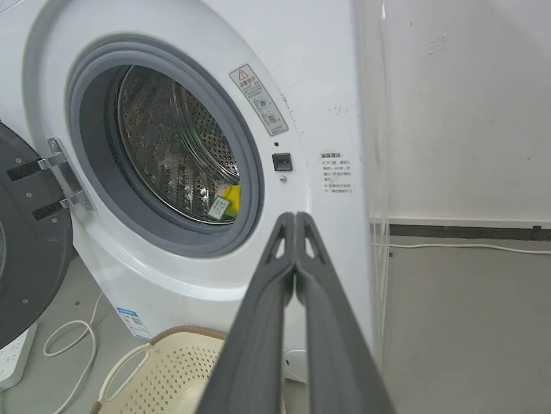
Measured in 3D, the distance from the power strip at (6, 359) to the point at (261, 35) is 105.4 cm.
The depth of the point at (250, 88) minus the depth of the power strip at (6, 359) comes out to -45.7 cm.
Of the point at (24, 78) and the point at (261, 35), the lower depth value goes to the point at (261, 35).
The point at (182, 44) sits 31.2 cm from the camera.
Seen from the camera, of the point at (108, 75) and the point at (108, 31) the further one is the point at (108, 75).
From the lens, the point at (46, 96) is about 44.0 cm away.
